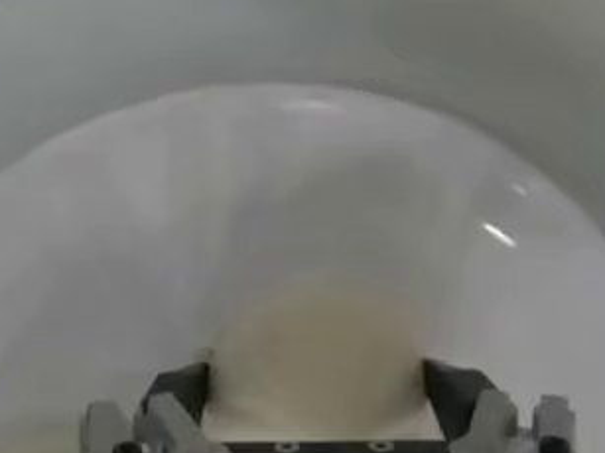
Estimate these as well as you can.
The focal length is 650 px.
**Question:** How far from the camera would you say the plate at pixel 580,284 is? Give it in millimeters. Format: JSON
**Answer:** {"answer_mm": 236}

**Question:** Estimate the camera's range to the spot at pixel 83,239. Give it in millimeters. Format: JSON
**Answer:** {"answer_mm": 210}

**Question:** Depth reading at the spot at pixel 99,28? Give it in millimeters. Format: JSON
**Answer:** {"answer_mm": 220}

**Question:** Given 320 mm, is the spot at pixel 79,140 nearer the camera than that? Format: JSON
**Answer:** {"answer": true}

